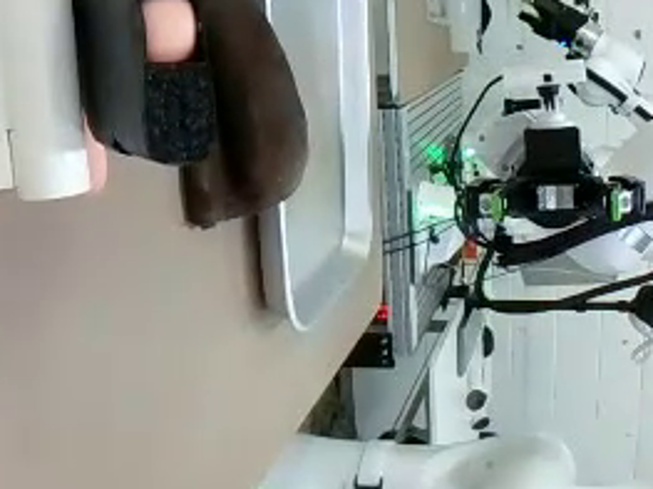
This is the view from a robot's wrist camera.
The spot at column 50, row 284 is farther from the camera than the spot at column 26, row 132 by 149 mm.
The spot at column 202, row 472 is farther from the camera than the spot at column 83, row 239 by 154 mm.
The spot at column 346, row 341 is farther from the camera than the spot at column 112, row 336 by 473 mm.
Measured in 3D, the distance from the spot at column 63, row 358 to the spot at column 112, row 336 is 52 mm.
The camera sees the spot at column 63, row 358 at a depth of 449 mm.
